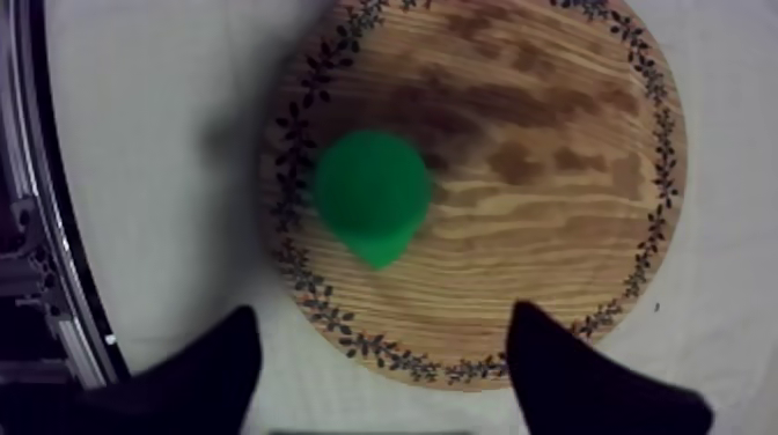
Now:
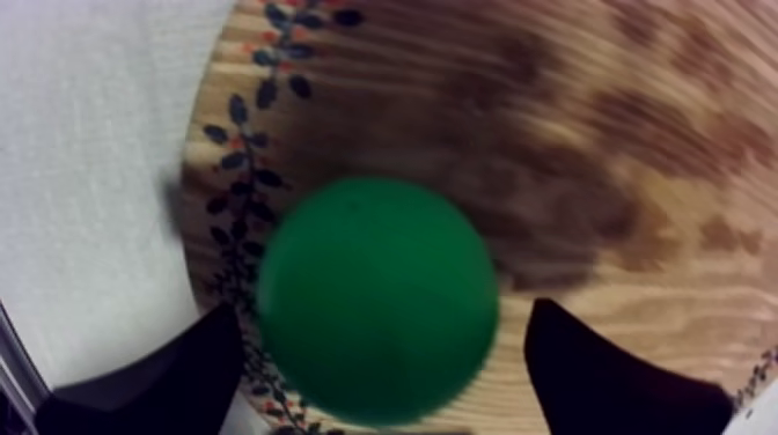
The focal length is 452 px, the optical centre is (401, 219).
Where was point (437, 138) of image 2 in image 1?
[392, 118]
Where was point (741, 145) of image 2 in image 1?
[570, 104]
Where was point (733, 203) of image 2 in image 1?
[573, 138]
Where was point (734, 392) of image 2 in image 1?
[626, 277]
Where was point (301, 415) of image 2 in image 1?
[326, 303]
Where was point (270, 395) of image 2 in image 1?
[306, 288]
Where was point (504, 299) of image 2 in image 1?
[438, 206]
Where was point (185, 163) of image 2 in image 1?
[264, 140]
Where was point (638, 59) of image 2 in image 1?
[492, 66]
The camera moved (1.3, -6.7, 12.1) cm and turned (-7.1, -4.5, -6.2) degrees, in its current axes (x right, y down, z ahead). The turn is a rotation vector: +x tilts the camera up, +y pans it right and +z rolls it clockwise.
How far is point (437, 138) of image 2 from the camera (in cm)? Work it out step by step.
In image 1: (392, 118)
Lens distortion: small
With the camera's turn undone = (392, 118) rotated by (7.1, 4.5, 6.2) degrees = (442, 58)
Disparity in y = 58 - 138 = -80 px
Pixels from centre = 58 - 219 = -161 px
Depth = (focal length · move down - pixels from centre · move ahead) / disparity = (452 · (-6.7) - (-161) · 12.1) / (-80) = (-3028.4 - (-1948.1)) / (-80) = -1080.3 / (-80) = 13.5 cm
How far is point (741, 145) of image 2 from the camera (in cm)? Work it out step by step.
In image 1: (570, 104)
Lens distortion: too large to triangulate
Estimated depth ≈ 13.0 cm
